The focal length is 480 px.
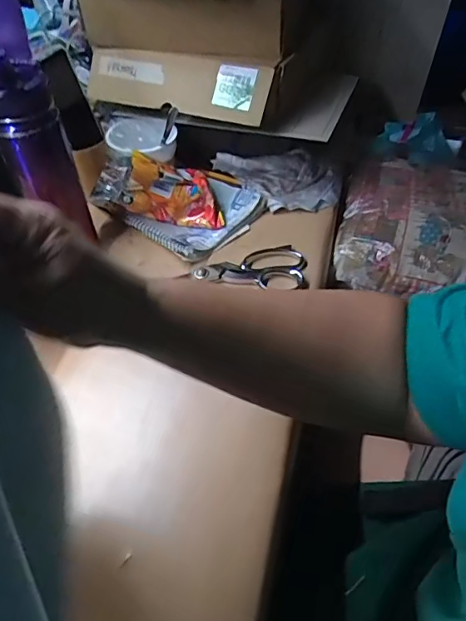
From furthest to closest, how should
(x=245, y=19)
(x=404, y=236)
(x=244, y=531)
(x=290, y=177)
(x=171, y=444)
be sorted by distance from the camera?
(x=290, y=177) → (x=404, y=236) → (x=245, y=19) → (x=171, y=444) → (x=244, y=531)

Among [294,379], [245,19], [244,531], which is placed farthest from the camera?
[245,19]

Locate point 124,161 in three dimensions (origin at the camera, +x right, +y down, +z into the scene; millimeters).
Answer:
(-137, -187, 610)

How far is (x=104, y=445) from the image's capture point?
434mm

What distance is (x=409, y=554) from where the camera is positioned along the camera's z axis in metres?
0.398

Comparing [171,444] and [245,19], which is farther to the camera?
[245,19]

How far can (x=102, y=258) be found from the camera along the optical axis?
0.242 m

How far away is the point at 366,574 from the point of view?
1.414ft

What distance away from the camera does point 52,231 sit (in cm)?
22.6

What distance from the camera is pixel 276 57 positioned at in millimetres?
573

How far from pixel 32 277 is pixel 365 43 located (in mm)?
830

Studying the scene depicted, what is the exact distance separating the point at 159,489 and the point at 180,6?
52.8cm

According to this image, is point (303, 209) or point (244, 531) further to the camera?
point (303, 209)

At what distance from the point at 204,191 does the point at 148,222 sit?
0.082m

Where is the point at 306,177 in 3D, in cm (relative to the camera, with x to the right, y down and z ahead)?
(10.3, -18.5, 67.6)

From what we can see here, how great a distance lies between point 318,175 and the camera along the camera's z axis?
0.680 metres

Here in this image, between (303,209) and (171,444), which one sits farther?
(303,209)

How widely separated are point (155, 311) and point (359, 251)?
0.397 m

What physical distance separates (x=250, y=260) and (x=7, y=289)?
385mm

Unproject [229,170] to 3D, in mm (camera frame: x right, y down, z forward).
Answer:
(-5, -195, 674)

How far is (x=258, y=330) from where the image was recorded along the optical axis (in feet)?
0.923

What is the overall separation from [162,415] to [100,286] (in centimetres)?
23.3

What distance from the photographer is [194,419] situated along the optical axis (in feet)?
1.460
